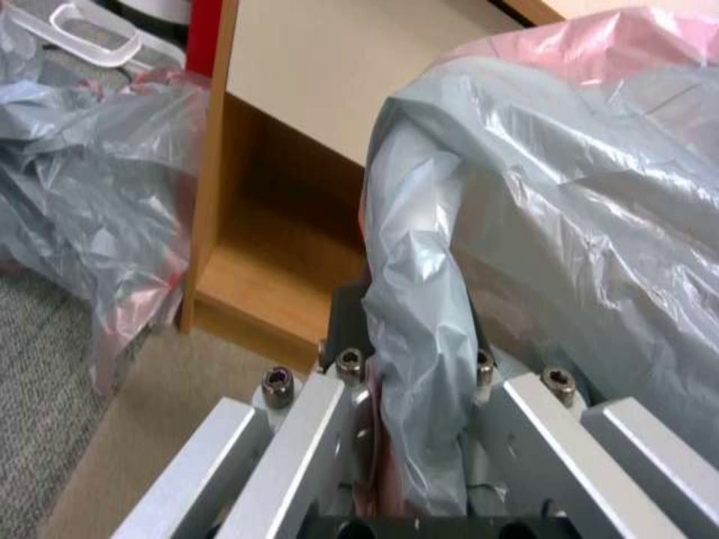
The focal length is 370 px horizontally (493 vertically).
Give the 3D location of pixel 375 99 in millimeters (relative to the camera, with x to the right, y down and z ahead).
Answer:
(15, -118, 338)

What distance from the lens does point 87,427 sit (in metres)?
0.378

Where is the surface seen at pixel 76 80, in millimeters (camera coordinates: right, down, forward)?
(-457, -229, 580)

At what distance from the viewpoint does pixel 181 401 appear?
1.425 ft

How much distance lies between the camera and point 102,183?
0.374 metres

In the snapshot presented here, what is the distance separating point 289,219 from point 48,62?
42.7cm

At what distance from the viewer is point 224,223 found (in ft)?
1.689

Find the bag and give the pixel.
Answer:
(419, 299)

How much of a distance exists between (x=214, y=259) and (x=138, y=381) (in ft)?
0.469

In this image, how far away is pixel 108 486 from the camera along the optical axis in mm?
360

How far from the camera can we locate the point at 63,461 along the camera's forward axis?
354mm

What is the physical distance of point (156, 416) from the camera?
0.413 m

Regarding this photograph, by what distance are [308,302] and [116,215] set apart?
0.251m

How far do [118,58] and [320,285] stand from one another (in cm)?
57.1

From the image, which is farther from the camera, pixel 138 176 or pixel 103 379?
pixel 138 176

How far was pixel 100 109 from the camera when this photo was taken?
38.5 centimetres

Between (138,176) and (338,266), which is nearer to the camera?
(138,176)

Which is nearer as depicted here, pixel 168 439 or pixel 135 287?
pixel 135 287
